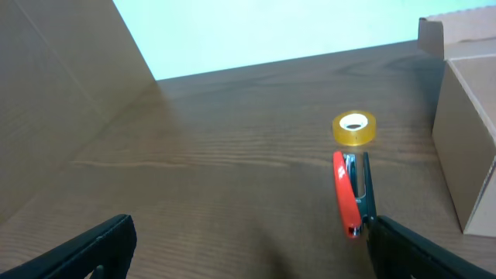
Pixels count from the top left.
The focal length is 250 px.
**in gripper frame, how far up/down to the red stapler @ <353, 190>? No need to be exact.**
down: 0.09 m

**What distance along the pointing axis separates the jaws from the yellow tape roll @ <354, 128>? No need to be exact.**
0.24 m

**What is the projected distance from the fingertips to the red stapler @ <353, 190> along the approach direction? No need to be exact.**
0.14 m

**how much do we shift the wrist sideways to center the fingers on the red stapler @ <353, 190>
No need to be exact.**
right: 0.11 m

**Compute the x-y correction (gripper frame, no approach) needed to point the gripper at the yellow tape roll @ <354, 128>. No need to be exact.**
right: 0.14 m / down: 0.06 m

